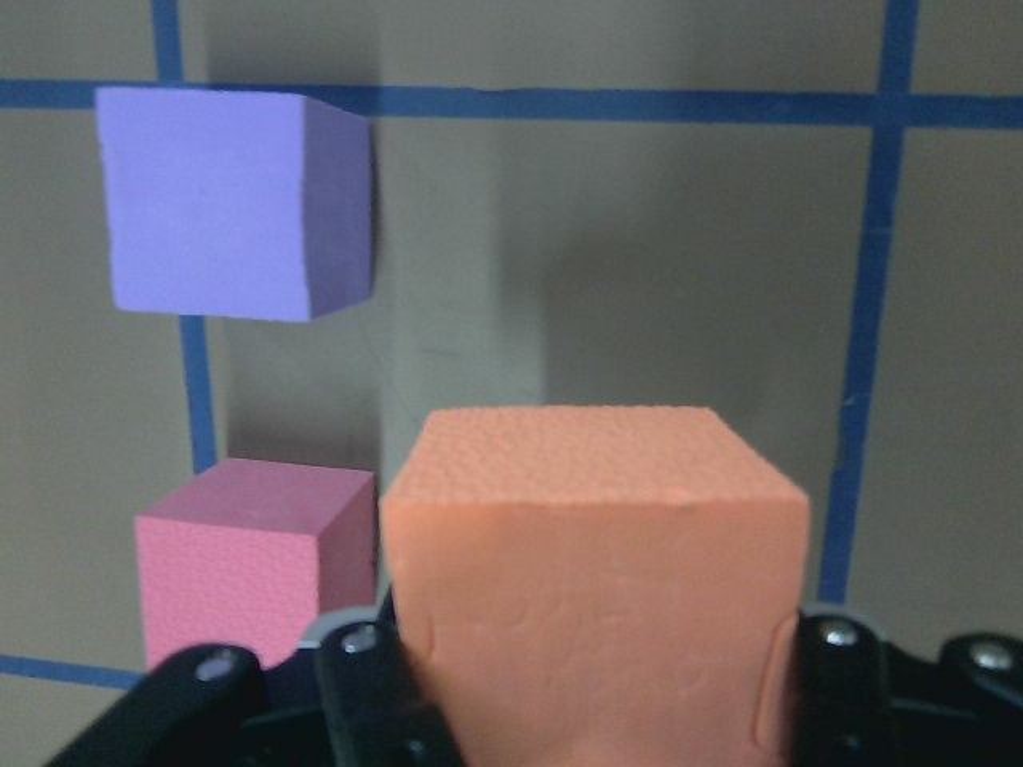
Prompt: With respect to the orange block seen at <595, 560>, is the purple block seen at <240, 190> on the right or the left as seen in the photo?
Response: Left.

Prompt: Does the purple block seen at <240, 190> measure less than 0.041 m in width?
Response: No.

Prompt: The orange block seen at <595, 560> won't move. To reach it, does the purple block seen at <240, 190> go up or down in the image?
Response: Down.

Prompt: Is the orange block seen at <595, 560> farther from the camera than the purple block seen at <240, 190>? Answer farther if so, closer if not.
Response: Closer.

